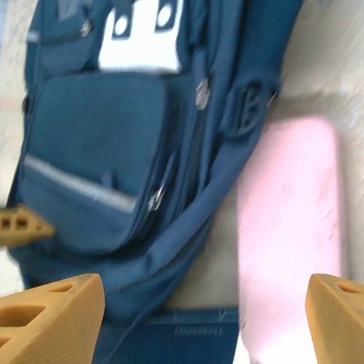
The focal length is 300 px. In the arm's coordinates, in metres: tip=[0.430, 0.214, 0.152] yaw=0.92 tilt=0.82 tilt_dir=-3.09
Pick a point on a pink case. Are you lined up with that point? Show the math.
Pink case: at (292, 220)
Where the gripper would land if it went straight down: (308, 253)
Error right in the image ≈ -0.009 m
Error up in the image ≈ 0.020 m
Image right, in the arm's axes = (cos(yaw), sin(yaw)) = (cos(0.92), sin(0.92)) = (0.606, 0.796)
Image up, in the arm's axes = (-sin(yaw), cos(yaw)) = (-0.796, 0.606)
Move = error right × image right + error up × image up = -0.009 × (0.606, 0.796) + 0.020 × (-0.796, 0.606) = (-0.021, 0.005) m
Goal = tip + move = (0.430, 0.214) + (-0.021, 0.005) = (0.409, 0.219) m
Distance to move = √((-0.021)² + 0.005²) = 0.022 m
Lined up (within 0.02 m)? 0.022 ≥ 0.02, so no
